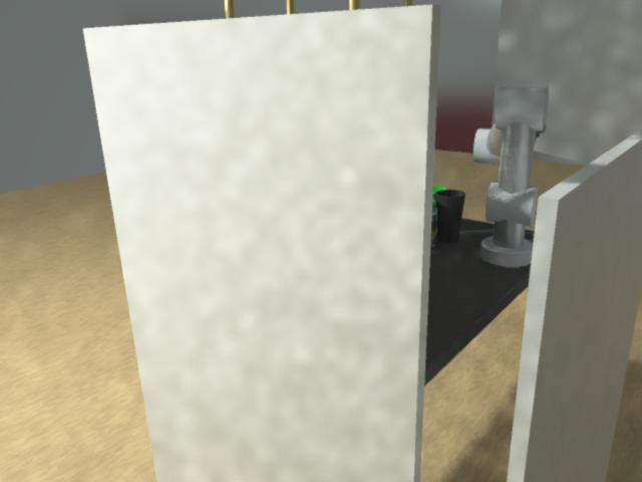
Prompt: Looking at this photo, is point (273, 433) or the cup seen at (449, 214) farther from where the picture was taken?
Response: The cup seen at (449, 214)

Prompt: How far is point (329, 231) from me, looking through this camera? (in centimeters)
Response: ~77 cm

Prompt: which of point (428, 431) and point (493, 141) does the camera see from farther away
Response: Point (428, 431)

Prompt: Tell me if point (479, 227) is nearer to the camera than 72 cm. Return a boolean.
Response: False

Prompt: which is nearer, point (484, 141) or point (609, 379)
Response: Point (609, 379)

